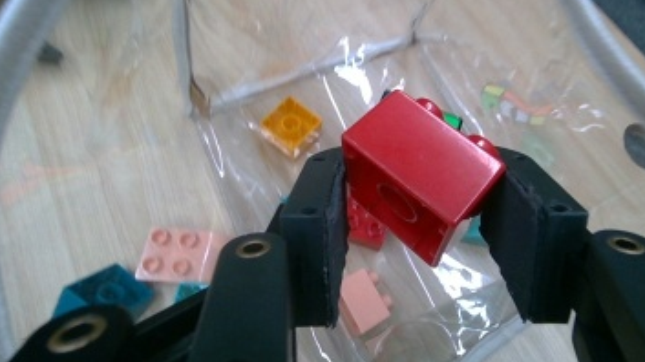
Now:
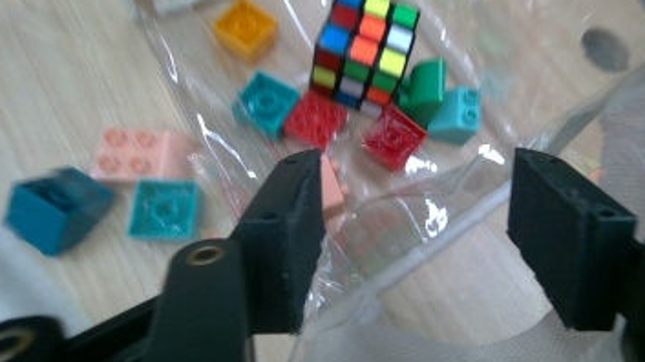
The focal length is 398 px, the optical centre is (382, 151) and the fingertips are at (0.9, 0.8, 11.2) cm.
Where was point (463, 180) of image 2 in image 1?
[501, 292]
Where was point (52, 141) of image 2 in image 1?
[102, 236]
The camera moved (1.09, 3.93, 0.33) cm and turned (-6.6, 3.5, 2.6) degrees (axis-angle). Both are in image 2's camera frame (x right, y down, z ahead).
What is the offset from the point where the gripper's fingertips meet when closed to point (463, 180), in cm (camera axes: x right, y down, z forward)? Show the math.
Match in image 1: (501, 292)
Lens distortion: small
Without the rotation = (501, 292) rotated by (6.6, -3.5, -2.6) degrees = (477, 236)
Shift in y = 236 - 180 = 56 px
Pixels from centre = 236 - 151 = 85 px
Depth = (focal length * move down - pixels from centre * move ahead) / shift = (398 * 3.93 - 85 * 0.33) / 56 = (1564.14 - 28.05) / 56 = 1536.09 / 56 = 27.4 cm
Right of the camera = (x - centre x) * depth / focal length = (463 - 382) * 27.4 / 398 = 5.6 cm
Down from the camera = (y - centre y) * depth / focal length = (180 - 151) * 27.4 / 398 = 2.0 cm
Offset = (right, down, depth) - fingertips = (5.6, 2.0, 27.4) - (0.9, 0.8, 11.2) = (4.7, 1.2, 16.2) cm
Is that point where the fingertips would close? no
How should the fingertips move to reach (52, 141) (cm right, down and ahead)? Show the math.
Match in image 1: (102, 236)
Lens distortion: small
Without the rotation = (102, 236) rotated by (6.6, -3.5, -2.6) degrees = (73, 205)
Shift in y = 205 - 141 = 64 px
Pixels from centre = 205 - 151 = 54 px
Depth = (focal length * move down - pixels from centre * move ahead) / shift = (398 * 3.93 - 54 * 0.33) / 64 = (1564.14 - 17.82) / 64 = 1546.32 / 64 = 24.2 cm
Right of the camera ~ -20.3 cm
Down from the camera ~ -0.6 cm
Offset = (right, down, depth) - fingertips = (-20.3, -0.6, 24.2) - (0.9, 0.8, 11.2) = (-21.2, -1.4, 13.0) cm
Is that point where the fingertips would close? no
